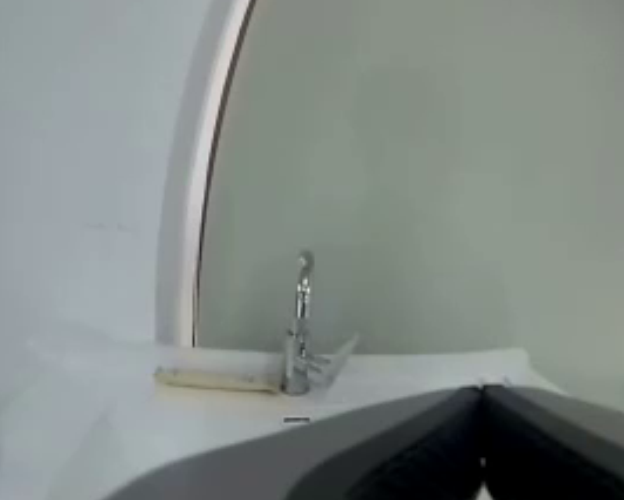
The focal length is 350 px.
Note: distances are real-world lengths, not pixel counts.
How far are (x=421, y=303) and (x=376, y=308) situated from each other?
0.359ft

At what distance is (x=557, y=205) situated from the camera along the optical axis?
799mm

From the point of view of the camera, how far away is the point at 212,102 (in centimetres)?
75.6

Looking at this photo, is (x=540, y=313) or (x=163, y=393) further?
(x=540, y=313)

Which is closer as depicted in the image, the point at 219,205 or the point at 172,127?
the point at 172,127

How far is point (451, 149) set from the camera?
777 millimetres

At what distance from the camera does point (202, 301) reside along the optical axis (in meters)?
0.816

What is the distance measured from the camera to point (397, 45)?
2.445ft

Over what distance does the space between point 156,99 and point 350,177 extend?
40.7 centimetres

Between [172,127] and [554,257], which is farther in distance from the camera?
[554,257]

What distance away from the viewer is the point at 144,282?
2.122ft

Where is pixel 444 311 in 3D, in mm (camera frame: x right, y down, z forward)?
(315, 157, 830)

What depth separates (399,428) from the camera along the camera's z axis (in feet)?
0.260

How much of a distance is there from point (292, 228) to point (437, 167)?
1.181ft

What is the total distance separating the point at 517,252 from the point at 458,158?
0.302 metres

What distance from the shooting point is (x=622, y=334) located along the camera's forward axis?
866 millimetres

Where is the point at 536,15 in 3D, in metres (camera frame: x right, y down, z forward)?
(0.566, -0.674, 0.723)

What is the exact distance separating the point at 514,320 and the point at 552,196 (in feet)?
1.214

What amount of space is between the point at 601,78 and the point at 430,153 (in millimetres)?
649

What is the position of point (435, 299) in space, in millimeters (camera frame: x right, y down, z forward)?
(289, 125, 826)

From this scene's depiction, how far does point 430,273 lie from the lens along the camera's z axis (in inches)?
32.16
